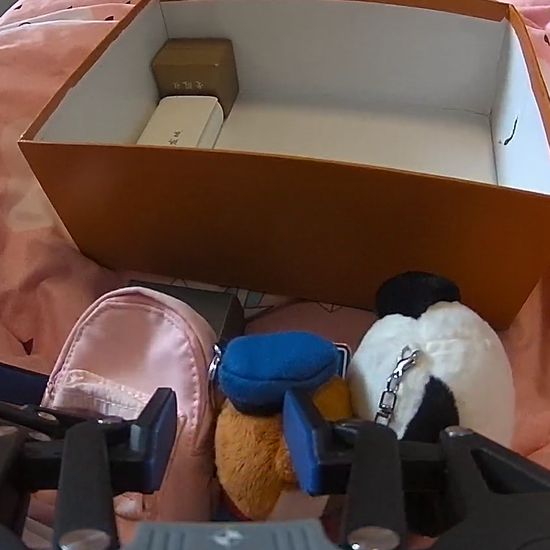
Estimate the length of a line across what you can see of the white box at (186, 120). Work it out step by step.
True size ≈ 6.1 cm
Opposite edges: (150, 119), (223, 123)
Size in the image = √((223 - 150)² + (123 - 119)²) = 73 px
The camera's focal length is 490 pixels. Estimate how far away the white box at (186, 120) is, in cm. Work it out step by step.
Depth = focal length × true size / size in the image = 490 × 6.1 / 73 = 40.9 cm
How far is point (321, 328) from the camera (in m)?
0.294
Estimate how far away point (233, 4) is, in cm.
36.2
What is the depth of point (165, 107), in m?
0.400
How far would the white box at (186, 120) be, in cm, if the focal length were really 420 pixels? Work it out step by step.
Depth = focal length × true size / size in the image = 420 × 6.1 / 73 = 35.1 cm
